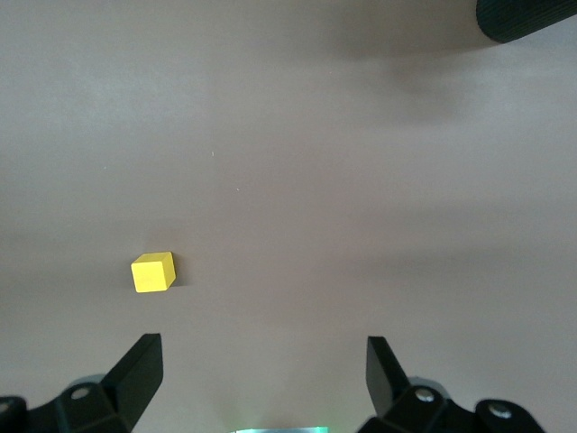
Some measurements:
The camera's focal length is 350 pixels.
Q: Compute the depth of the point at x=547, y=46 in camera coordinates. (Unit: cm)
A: It's about 51.9 cm away.
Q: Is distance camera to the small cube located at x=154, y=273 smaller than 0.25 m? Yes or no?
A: No.
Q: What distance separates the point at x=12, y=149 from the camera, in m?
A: 0.540 m.
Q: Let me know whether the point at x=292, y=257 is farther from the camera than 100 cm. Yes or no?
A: No.
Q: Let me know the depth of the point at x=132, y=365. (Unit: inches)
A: Roughly 4.8 in from the viewpoint.
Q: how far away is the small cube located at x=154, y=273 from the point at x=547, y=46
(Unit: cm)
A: Estimated: 68.5 cm.
